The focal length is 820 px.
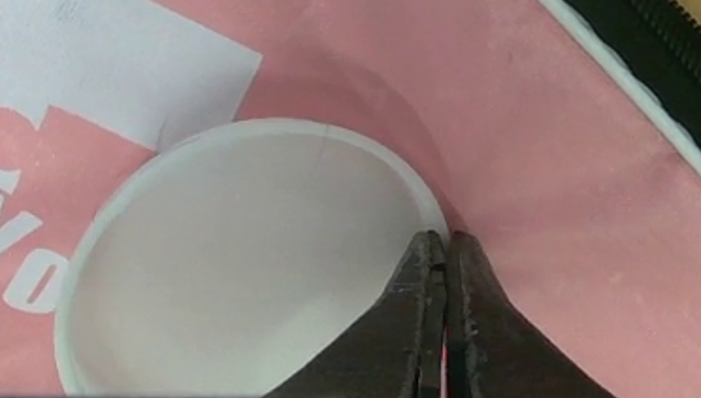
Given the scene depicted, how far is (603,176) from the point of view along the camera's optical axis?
0.13 meters

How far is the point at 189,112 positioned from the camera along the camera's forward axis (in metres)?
0.14

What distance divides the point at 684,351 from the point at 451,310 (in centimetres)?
5.9

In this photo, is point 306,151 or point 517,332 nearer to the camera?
point 517,332

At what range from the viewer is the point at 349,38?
128 mm

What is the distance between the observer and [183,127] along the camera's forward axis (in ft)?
0.45

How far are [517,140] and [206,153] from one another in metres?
0.05

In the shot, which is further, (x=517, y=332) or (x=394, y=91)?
(x=394, y=91)

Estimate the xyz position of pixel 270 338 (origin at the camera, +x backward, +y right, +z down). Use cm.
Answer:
(-15.2, -1.4, 2.5)

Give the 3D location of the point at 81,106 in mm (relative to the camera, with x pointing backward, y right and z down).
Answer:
(-137, -43, -15)

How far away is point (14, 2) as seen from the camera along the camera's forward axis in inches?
5.09

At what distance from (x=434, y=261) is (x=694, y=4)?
0.208 feet

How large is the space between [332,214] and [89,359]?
0.170 feet

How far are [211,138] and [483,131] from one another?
0.04 metres

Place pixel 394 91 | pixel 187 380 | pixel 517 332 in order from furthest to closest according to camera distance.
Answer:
pixel 187 380 → pixel 394 91 → pixel 517 332

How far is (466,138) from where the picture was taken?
13.2cm

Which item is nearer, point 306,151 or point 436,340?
point 436,340

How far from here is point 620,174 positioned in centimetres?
13.0

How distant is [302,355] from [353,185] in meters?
0.04

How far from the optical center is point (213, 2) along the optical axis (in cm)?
12.7

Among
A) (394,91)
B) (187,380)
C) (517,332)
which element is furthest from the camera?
(187,380)

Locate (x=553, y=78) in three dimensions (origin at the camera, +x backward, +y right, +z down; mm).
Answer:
(-124, 32, -19)

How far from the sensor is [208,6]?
128mm
